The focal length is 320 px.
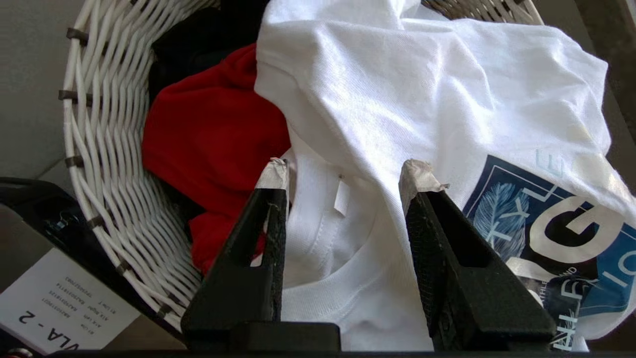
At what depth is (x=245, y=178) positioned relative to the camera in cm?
23.8

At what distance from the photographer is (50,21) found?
0.47 meters

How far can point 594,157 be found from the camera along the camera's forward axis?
0.611ft

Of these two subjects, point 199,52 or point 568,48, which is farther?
point 199,52

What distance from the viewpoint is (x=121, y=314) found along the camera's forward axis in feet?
1.08

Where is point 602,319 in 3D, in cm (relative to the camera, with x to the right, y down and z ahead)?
(17.3, 8.5, 19.7)

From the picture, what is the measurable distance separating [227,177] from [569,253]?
22.3 cm

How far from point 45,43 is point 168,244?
0.41 m

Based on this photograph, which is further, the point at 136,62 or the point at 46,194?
the point at 46,194

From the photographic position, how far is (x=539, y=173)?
174 millimetres

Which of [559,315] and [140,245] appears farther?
[140,245]

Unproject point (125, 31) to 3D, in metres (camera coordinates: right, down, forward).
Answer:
(-0.146, -0.113, 0.243)

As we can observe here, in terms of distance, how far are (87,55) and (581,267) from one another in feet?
1.12

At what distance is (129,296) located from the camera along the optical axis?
1.091 feet

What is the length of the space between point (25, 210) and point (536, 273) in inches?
16.65

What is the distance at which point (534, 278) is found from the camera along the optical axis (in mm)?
191

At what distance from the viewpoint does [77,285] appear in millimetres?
314
